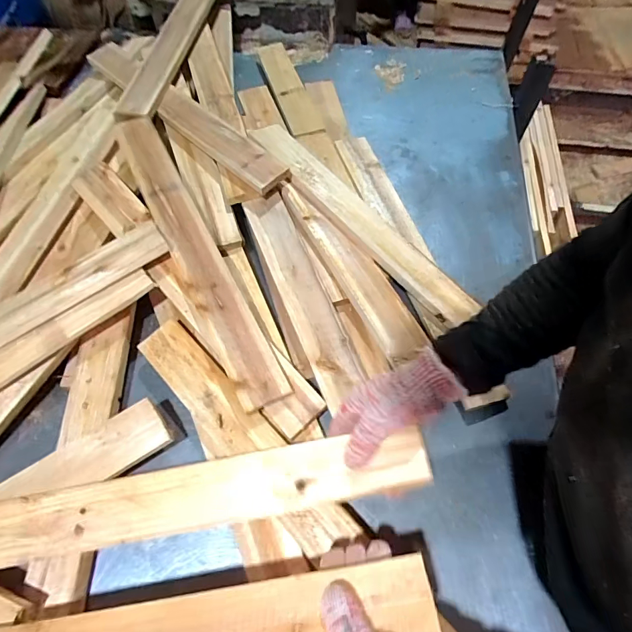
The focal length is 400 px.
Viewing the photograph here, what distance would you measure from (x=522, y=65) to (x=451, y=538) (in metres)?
1.71

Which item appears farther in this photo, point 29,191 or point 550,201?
point 550,201

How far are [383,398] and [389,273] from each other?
0.23 metres

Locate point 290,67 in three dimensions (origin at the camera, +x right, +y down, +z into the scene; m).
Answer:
(-0.055, -0.526, 0.855)

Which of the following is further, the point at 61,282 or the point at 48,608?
the point at 61,282

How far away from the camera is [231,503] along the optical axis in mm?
382

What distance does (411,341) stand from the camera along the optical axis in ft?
1.67

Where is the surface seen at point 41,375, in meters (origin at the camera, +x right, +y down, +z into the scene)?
(-0.338, 0.073, 0.498)

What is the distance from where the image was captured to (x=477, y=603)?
41.0 centimetres

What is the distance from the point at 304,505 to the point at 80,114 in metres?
0.74

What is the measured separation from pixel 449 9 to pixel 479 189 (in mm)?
1376

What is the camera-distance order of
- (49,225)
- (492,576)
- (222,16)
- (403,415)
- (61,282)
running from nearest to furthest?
1. (403,415)
2. (492,576)
3. (61,282)
4. (49,225)
5. (222,16)

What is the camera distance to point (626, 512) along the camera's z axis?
176 millimetres

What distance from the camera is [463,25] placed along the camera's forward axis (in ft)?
5.30

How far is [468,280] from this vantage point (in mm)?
602

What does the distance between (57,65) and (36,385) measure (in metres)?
0.77

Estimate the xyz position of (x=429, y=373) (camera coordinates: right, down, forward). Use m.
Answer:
(0.106, 0.054, 0.378)

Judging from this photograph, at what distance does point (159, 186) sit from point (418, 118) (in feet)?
1.64

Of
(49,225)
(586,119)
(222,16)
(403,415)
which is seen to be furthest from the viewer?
(586,119)

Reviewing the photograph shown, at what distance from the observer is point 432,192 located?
69.8 centimetres

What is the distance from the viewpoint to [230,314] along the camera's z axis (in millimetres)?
503

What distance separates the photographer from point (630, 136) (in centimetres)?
193.3

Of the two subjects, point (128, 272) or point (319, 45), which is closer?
point (128, 272)
